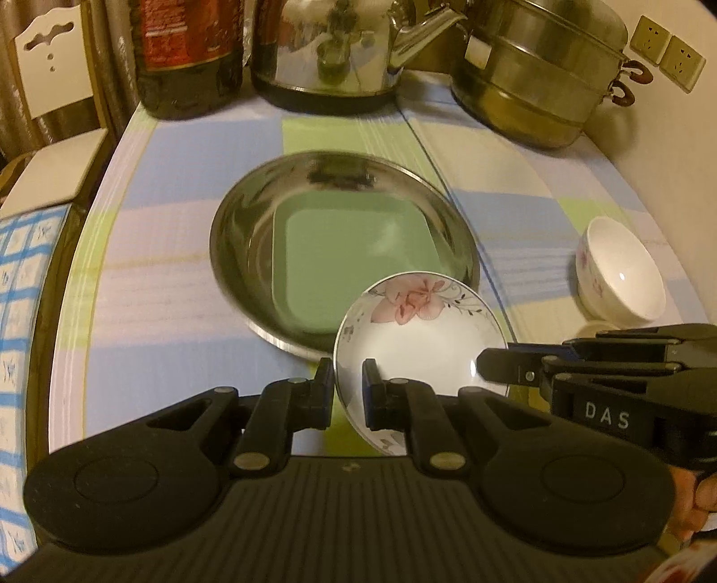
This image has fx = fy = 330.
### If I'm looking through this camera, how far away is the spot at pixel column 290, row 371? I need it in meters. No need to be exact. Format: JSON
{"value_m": 0.22}

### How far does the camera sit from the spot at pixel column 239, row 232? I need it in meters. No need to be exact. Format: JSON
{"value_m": 0.25}

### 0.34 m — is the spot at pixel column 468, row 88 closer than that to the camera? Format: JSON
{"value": false}

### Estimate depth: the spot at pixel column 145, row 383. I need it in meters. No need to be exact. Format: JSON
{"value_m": 0.20}

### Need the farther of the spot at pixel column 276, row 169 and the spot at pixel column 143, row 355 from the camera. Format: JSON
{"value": "spot at pixel column 276, row 169"}

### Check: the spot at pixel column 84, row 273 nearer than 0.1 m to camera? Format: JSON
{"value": false}

